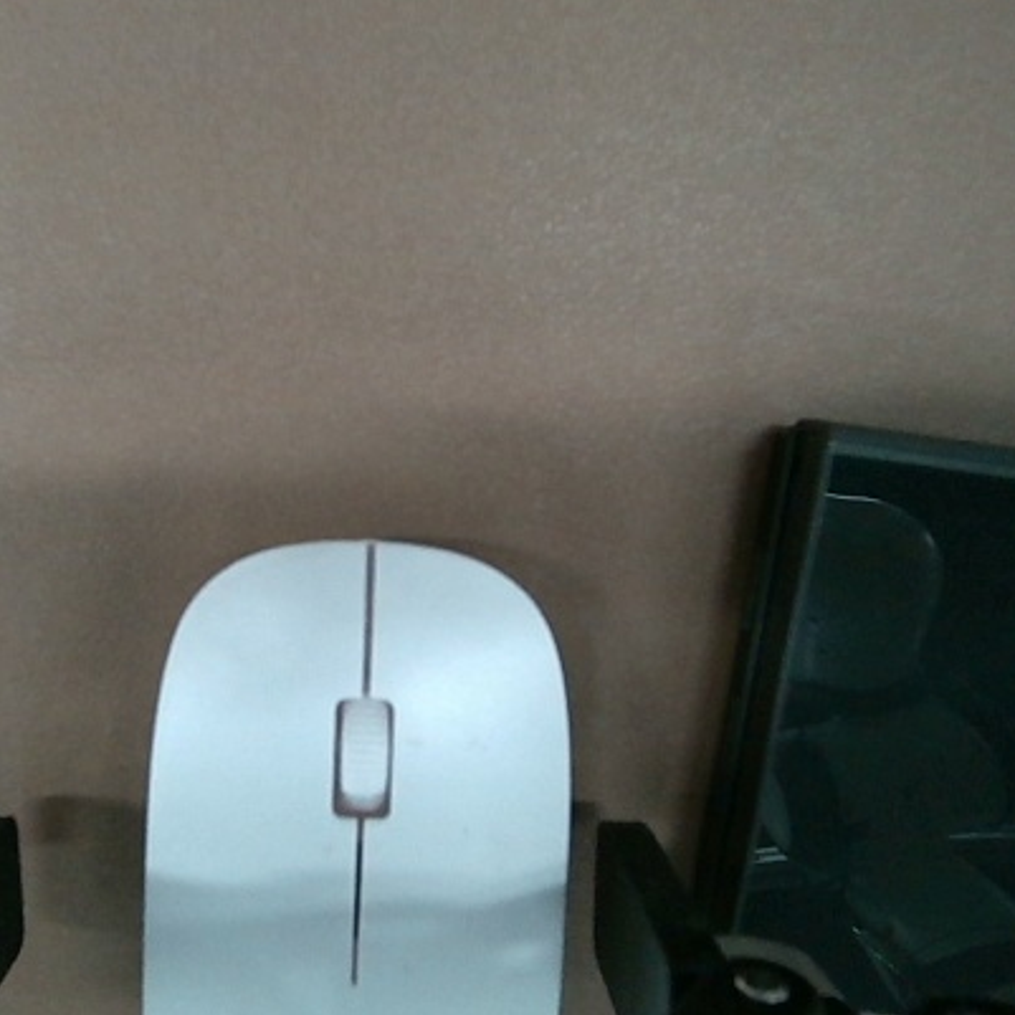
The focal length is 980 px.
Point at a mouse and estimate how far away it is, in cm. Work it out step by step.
Position in the image: (358, 846)
Edge pixels: (148, 822), (568, 822)
Apparent span = 568 - 148 = 420 px
Actual span ≈ 5.5 cm
Distance = focal length × actual span / apparent span = 980 × 5.5 / 420 = 12.8 cm
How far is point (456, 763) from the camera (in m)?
0.126
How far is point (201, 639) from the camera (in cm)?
12.9
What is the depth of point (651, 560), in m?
0.146
